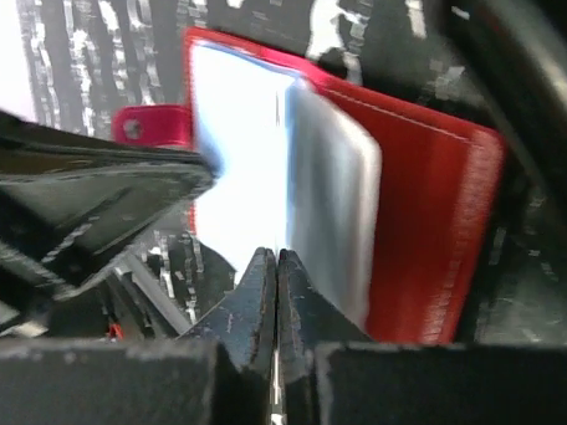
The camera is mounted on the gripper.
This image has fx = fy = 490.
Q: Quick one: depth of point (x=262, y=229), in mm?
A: Around 196 millimeters
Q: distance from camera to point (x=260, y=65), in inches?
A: Around 6.9 inches
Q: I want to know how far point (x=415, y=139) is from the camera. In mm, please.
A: Around 126 millimeters
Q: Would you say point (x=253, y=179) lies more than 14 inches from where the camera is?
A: No
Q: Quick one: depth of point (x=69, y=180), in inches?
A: Around 7.7 inches
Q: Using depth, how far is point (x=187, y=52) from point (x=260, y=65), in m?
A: Around 0.068 meters
